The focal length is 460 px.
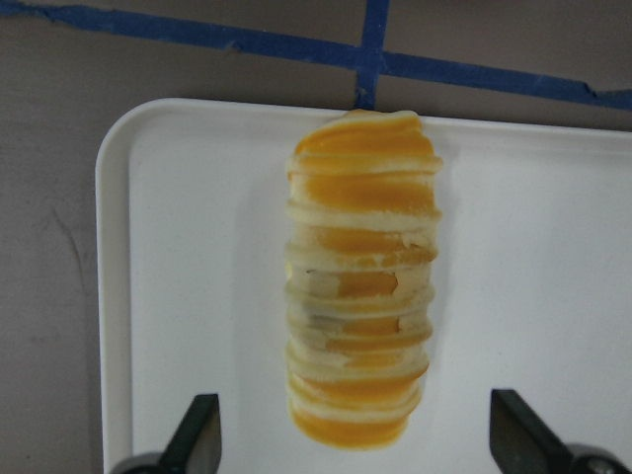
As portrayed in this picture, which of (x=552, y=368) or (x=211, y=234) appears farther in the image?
(x=552, y=368)

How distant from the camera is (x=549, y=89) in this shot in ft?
0.701

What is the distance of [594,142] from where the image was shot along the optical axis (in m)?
0.218

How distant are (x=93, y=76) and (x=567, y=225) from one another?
23.2 cm

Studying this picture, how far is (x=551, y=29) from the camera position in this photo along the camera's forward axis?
8.20 inches

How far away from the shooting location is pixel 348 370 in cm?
18.8

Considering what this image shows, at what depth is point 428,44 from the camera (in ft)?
0.674

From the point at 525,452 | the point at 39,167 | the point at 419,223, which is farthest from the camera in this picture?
the point at 39,167

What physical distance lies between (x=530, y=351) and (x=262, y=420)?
145mm

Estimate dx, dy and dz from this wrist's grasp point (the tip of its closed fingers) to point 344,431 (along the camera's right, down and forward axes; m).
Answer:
(-0.001, 0.025, 0.036)

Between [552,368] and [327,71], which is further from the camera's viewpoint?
[552,368]

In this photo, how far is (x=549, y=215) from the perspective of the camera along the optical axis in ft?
0.738

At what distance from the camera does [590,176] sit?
0.222 meters

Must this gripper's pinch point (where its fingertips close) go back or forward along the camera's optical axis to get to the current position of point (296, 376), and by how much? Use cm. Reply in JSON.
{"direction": "forward", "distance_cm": 3.9}

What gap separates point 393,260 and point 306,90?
87mm

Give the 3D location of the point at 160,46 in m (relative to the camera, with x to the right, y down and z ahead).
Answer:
(-0.070, -0.081, 0.197)

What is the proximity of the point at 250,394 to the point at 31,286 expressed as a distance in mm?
116

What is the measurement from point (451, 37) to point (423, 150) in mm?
62

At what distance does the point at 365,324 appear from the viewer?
0.604 feet

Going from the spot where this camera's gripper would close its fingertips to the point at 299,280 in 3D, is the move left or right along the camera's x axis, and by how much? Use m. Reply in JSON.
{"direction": "left", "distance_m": 0.020}

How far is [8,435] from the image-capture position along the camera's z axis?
227 millimetres

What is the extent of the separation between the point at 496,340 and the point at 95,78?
22.8 centimetres

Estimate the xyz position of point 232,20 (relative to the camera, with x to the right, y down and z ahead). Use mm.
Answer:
(-39, -92, 197)

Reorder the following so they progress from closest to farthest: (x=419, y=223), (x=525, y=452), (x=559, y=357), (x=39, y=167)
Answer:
(x=525, y=452)
(x=419, y=223)
(x=39, y=167)
(x=559, y=357)

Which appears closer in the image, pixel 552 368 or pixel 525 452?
pixel 525 452

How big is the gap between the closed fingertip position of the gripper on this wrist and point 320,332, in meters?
0.036

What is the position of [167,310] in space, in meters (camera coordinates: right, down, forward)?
(-0.074, 0.037, 0.219)
